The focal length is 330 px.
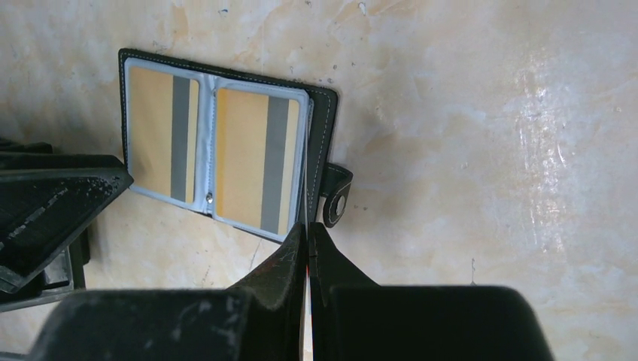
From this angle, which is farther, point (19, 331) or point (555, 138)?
point (19, 331)

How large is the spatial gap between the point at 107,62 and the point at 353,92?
18.6 cm

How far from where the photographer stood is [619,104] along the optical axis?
0.457 ft

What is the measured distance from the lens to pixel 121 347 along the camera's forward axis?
30mm

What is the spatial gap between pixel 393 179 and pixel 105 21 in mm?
225

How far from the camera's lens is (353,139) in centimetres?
18.5

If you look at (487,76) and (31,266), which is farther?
(31,266)

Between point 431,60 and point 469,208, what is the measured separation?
7.9 cm

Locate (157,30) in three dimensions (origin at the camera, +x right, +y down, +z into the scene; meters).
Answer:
(-0.106, -0.100, 0.212)

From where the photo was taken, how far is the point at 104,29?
22.7 centimetres

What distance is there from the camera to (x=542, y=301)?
0.566 ft

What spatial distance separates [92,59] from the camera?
23.8 cm

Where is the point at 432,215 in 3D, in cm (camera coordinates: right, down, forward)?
(6.3, 1.8, 18.1)

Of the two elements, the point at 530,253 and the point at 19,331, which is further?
the point at 19,331

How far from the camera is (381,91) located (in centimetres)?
17.3

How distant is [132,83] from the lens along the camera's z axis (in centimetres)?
21.5

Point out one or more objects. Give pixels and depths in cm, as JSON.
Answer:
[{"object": "snap strap", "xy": [337, 197], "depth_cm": 17.9}]

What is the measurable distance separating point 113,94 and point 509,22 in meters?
0.258
